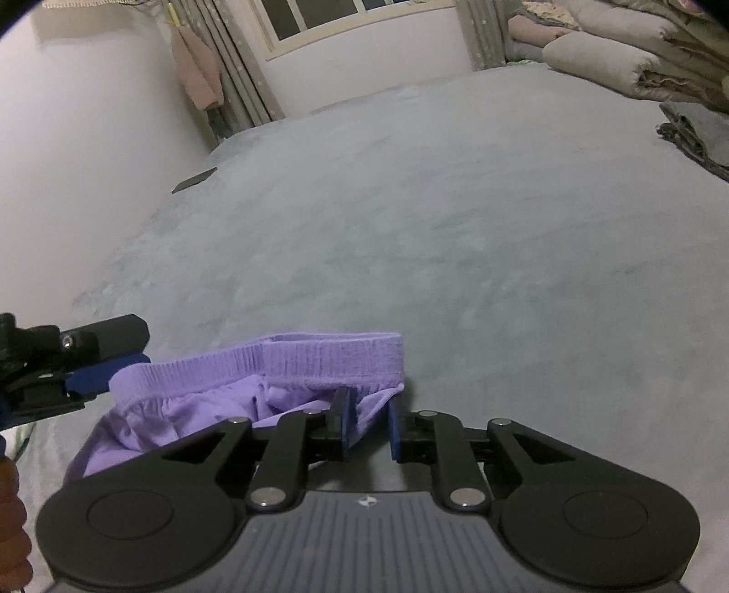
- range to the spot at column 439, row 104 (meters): 0.683
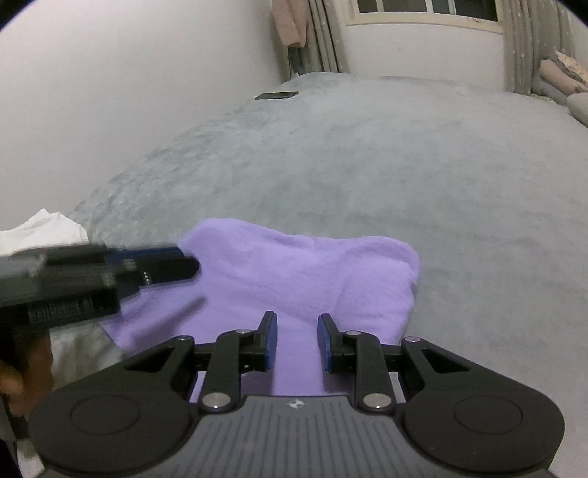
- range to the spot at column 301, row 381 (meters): 0.128
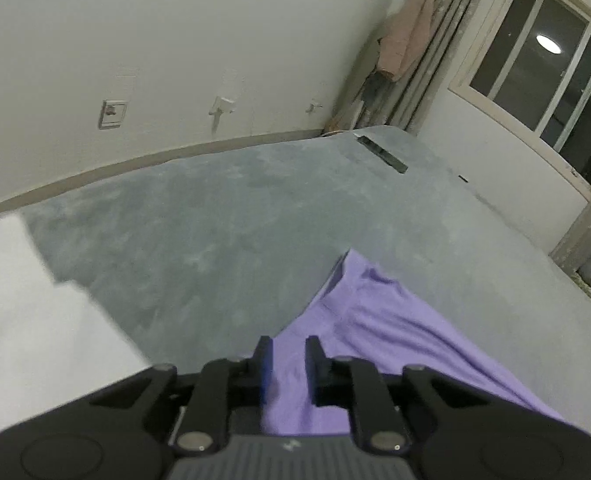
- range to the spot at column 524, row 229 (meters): 2.044
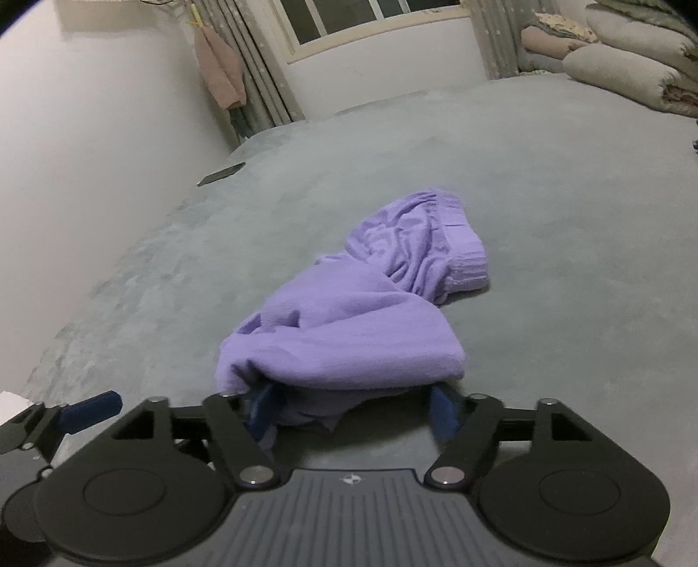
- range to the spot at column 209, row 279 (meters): 0.371
